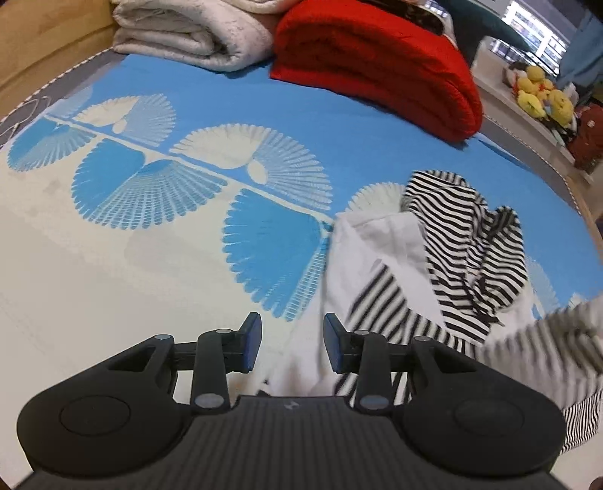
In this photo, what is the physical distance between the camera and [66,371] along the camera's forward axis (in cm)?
21.2

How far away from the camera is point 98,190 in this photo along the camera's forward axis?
0.343 m

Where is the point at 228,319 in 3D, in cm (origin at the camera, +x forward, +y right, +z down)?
(29.3, -7.2, 7.2)

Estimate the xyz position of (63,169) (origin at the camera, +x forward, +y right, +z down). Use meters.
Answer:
(0.349, -0.403, -0.145)

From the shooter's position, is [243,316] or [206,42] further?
[206,42]

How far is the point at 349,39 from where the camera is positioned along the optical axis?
48.8 centimetres

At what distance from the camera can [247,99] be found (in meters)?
0.542

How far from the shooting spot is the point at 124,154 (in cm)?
39.0

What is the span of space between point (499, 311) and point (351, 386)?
0.300m

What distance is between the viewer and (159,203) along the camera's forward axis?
35.4 cm

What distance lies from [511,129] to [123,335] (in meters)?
1.472

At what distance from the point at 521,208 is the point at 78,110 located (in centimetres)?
114.0

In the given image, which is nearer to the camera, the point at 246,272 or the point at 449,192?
the point at 246,272

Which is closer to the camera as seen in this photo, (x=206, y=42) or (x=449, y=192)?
(x=449, y=192)

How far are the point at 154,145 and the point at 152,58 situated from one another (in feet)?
1.421

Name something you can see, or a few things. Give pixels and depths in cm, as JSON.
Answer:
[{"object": "folded red blanket", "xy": [377, 64], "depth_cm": 52.6}, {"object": "crumpled black-and-white striped cotton garment", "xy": [464, 241], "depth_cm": 41.1}]

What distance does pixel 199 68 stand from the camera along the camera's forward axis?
1.943 ft

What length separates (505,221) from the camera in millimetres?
389
